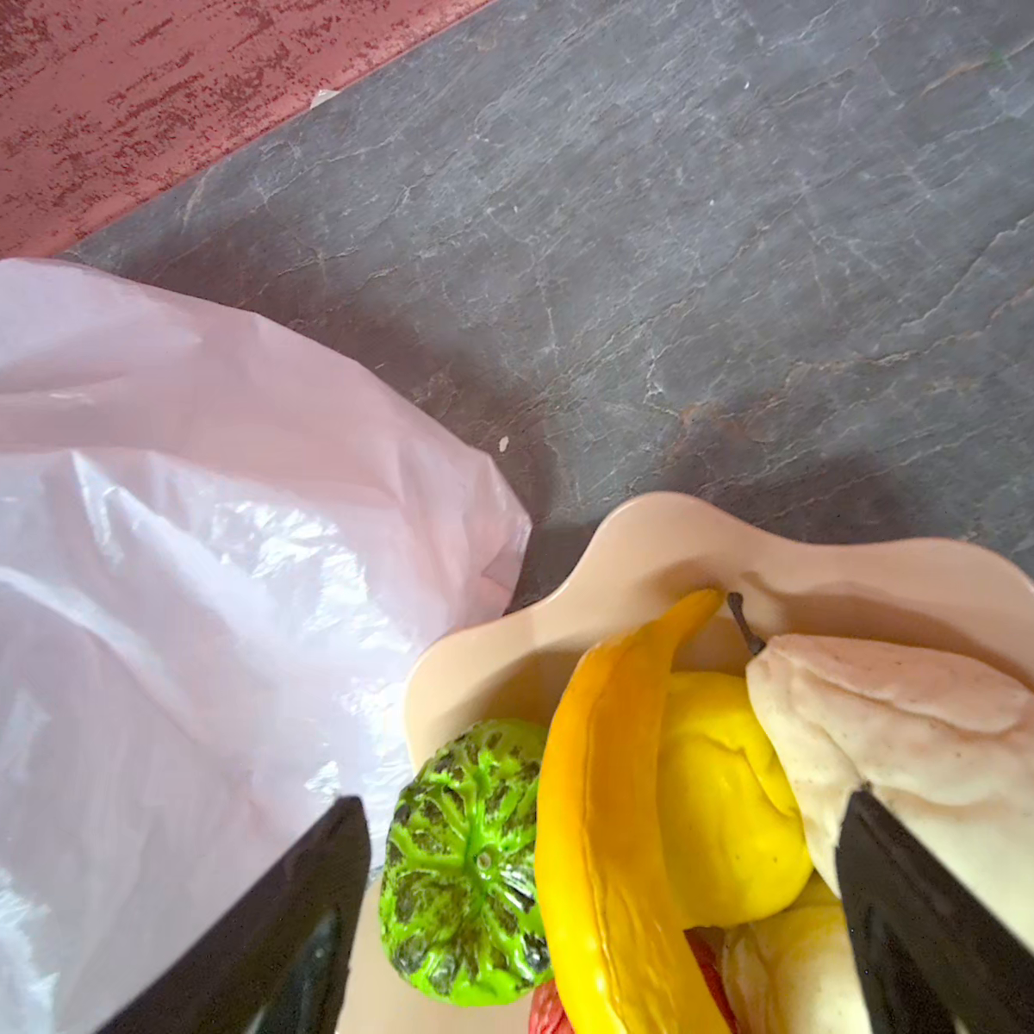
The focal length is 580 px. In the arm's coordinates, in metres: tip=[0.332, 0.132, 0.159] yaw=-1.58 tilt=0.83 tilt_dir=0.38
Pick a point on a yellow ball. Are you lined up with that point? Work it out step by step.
Yellow ball: pixel (727, 806)
Going straight down, the gripper lands at: (691, 771)
Error right in the image ≈ 0.008 m
Error up in the image ≈ -0.009 m
Image right, in the arm's axes = (cos(yaw), sin(yaw)) = (cos(-1.58), sin(-1.58)) = (-0.009, -1.000)
Image up, in the arm's axes = (-sin(yaw), cos(yaw)) = (1.000, -0.009)
Move = error right × image right + error up × image up = 0.008 × (-0.009, -1.000) + (-0.009) × (1.000, -0.009) = (-0.009, -0.008) m
New position = tip + move = (0.332, 0.132) + (-0.009, -0.008) = (0.323, 0.124) m
Distance to move = √((-0.009)² + (-0.008)²) = 0.012 m
Lined up (within 0.02 m)? 0.012 < 0.02, so yes
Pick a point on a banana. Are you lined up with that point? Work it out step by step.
Banana: pixel (611, 787)
Going straight down, the gripper lands at: (691, 771)
Error right in the image ≈ -0.013 m
Error up in the image ≈ -0.001 m
Image right, in the arm's axes = (cos(yaw), sin(yaw)) = (cos(-1.58), sin(-1.58)) = (-0.009, -1.000)
Image up, in the arm's axes = (-sin(yaw), cos(yaw)) = (1.000, -0.009)
Move = error right × image right + error up × image up = -0.013 × (-0.009, -1.000) + (-0.001) × (1.000, -0.009) = (-0.001, 0.013) m
New position = tip + move = (0.332, 0.132) + (-0.001, 0.013) = (0.331, 0.145) m
Distance to move = √((-0.001)² + 0.013²) = 0.013 m
Lined up (within 0.02 m)? 0.013 < 0.02, so yes
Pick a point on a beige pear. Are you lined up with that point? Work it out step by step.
Beige pear: pixel (943, 744)
Going straight down, the gripper lands at: (691, 771)
Error right in the image ≈ 0.060 m
Error up in the image ≈ 0.010 m
Image right, in the arm's axes = (cos(yaw), sin(yaw)) = (cos(-1.58), sin(-1.58)) = (-0.009, -1.000)
Image up, in the arm's axes = (-sin(yaw), cos(yaw)) = (1.000, -0.009)
Move = error right × image right + error up × image up = 0.060 × (-0.009, -1.000) + 0.010 × (1.000, -0.009) = (0.009, -0.060) m
New position = tip + move = (0.332, 0.132) + (0.009, -0.060) = (0.341, 0.072) m
Distance to move = √(0.009² + (-0.060)²) = 0.061 m
Lined up (within 0.02 m)? 0.061 ≥ 0.02, so no
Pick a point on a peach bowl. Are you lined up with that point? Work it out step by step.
Peach bowl: pixel (897, 574)
Going straight down, the gripper lands at: (691, 771)
Error right in the image ≈ 0.059 m
Error up in the image ≈ 0.050 m
Image right, in the arm's axes = (cos(yaw), sin(yaw)) = (cos(-1.58), sin(-1.58)) = (-0.009, -1.000)
Image up, in the arm's axes = (-sin(yaw), cos(yaw)) = (1.000, -0.009)
Move = error right × image right + error up × image up = 0.059 × (-0.009, -1.000) + 0.050 × (1.000, -0.009) = (0.049, -0.059) m
New position = tip + move = (0.332, 0.132) + (0.049, -0.059) = (0.381, 0.073) m
Distance to move = √(0.049² + (-0.059)²) = 0.077 m
Lined up (within 0.02 m)? 0.077 ≥ 0.02, so no
